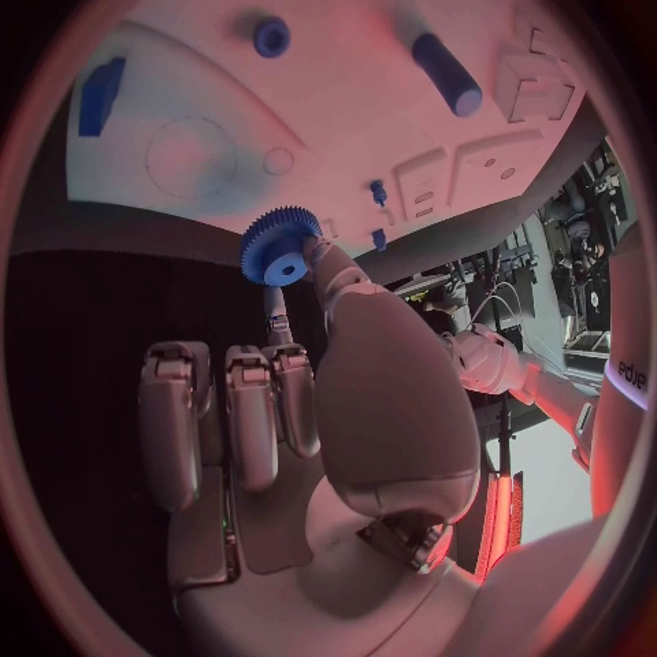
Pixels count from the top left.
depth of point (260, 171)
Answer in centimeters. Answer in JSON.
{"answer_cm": 11.7}
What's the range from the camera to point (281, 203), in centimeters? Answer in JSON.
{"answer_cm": 15.8}
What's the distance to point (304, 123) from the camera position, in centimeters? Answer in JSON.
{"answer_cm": 8.1}
